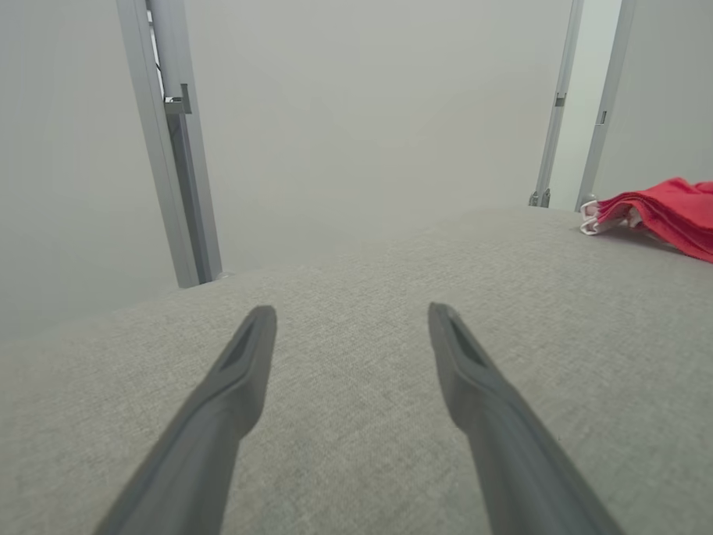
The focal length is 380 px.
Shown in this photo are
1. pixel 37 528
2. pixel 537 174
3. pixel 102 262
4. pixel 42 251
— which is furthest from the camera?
pixel 537 174

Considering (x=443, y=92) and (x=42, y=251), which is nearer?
(x=42, y=251)

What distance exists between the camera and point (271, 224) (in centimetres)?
61.9

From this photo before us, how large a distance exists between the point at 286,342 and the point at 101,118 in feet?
1.324

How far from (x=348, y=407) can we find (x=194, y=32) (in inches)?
20.22

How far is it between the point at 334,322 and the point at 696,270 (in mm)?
281

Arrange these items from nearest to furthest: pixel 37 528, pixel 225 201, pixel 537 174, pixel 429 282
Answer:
pixel 37 528, pixel 429 282, pixel 225 201, pixel 537 174

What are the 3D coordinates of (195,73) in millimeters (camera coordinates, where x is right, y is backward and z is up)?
(-202, -489, 244)

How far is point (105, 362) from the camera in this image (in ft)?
0.587

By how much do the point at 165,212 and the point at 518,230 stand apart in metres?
0.432

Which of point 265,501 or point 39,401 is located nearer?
point 265,501

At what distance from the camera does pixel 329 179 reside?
2.183ft

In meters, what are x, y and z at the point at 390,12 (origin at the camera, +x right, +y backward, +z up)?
(0.057, -0.647, 0.420)

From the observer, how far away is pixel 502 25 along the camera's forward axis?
0.829m

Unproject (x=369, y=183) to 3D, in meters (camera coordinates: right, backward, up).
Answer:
(0.025, -0.727, 0.156)

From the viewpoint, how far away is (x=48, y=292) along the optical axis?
1.430 feet

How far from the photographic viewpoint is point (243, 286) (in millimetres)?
268

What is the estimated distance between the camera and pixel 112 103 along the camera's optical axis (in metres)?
0.433

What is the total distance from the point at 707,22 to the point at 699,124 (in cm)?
19.9

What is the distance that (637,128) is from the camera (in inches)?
35.40

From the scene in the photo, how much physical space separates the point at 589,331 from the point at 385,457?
5.50 inches

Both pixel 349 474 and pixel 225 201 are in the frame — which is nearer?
pixel 349 474

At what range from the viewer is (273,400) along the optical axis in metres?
0.150
